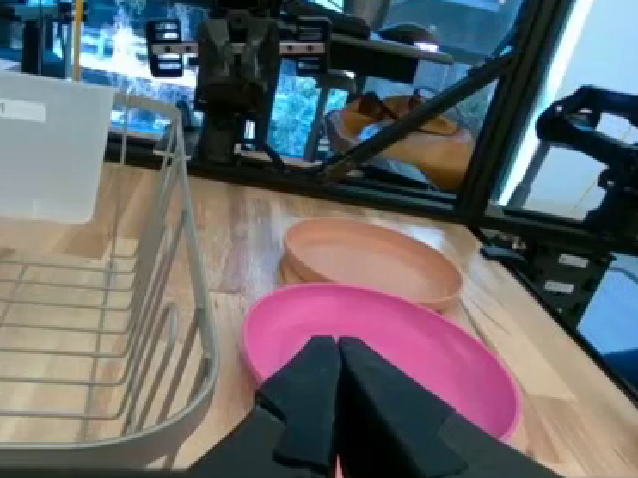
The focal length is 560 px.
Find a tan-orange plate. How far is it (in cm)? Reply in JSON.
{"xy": [349, 251], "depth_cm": 59.3}
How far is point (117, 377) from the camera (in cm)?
34.8
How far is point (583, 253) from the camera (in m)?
0.818
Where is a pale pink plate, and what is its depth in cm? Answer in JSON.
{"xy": [429, 348], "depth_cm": 43.8}
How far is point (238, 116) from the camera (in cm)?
71.6
